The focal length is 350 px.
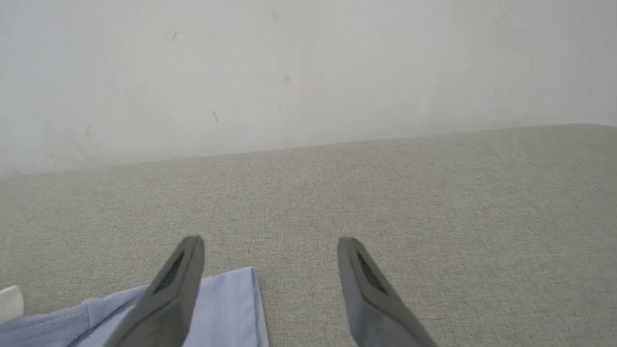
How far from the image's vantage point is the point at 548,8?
19.54 inches

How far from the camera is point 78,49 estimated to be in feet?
1.605

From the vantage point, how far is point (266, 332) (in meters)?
0.221

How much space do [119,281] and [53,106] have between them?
1.429 ft

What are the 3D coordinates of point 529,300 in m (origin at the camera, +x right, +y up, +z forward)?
(0.147, -0.085, 0.240)

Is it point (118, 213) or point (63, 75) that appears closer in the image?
point (118, 213)

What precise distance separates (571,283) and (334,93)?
39.1cm

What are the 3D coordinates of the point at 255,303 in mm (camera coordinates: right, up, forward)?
(-38, -92, 238)

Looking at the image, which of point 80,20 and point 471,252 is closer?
point 471,252

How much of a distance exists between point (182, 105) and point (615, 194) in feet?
1.778

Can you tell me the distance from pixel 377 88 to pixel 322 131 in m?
0.108

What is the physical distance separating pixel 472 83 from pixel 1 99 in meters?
0.750

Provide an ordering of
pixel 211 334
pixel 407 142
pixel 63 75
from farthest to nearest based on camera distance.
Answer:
pixel 63 75 → pixel 407 142 → pixel 211 334

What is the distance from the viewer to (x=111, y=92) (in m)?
0.532

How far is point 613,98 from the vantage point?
0.582 metres

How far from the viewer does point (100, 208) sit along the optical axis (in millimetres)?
354

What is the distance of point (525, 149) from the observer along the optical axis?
0.410 meters

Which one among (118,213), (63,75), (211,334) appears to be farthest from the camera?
(63,75)

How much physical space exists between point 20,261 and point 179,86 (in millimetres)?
332

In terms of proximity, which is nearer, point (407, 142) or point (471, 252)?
point (471, 252)

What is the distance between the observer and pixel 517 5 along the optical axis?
0.492 metres

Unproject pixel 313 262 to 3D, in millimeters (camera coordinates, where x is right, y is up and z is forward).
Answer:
(3, -70, 272)

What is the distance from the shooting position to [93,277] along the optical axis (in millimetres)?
267
